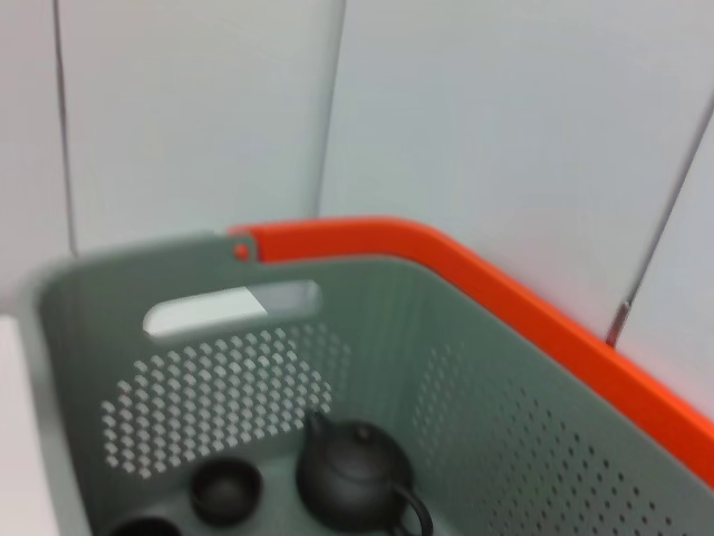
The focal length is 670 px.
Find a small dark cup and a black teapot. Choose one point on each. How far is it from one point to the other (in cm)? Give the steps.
Small dark cup: at (224, 491), depth ≈ 45.2 cm
Black teapot: at (357, 475), depth ≈ 44.4 cm
Offset across the image ≈ 8.9 cm
Depth offset = 45.2 - 44.4 = 0.8 cm
Distance = √(offset across the image² + depth offset²) = √(8.9² + 0.8²) = 8.9 cm
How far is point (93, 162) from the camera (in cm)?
58.1
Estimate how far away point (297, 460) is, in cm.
49.9
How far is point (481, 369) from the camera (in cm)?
42.2
